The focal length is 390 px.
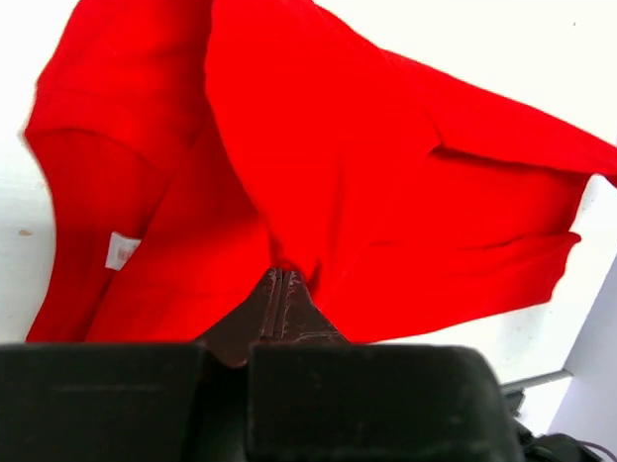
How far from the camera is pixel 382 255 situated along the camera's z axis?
375 millimetres

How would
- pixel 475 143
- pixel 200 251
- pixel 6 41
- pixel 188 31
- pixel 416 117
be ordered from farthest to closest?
pixel 475 143
pixel 416 117
pixel 200 251
pixel 188 31
pixel 6 41

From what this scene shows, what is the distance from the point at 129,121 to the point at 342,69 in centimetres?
14.0

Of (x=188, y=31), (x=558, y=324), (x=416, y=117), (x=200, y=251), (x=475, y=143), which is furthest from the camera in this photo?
(x=558, y=324)

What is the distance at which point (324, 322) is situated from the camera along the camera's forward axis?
0.305 feet

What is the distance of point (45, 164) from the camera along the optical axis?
0.211 meters

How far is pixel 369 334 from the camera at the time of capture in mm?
400

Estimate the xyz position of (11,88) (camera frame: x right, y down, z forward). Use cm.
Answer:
(-15.2, -7.3, 19.4)

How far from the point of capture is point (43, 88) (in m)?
0.199

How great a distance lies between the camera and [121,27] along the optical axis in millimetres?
207

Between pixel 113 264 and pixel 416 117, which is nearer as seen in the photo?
pixel 113 264

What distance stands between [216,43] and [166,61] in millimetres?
35

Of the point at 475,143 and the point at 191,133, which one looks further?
the point at 475,143

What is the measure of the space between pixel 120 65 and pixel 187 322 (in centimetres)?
17.3

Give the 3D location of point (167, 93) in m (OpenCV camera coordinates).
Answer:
(-0.084, -0.082, 0.231)

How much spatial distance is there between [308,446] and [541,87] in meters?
0.494

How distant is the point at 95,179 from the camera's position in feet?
0.741

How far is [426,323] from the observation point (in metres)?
0.442

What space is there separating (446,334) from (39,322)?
43.0 centimetres

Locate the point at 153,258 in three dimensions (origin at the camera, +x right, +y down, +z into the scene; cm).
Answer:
(-10.5, 1.9, 25.8)

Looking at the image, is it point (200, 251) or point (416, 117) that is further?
point (416, 117)

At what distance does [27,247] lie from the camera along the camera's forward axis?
22.1 cm

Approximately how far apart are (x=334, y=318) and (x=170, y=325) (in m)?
0.154
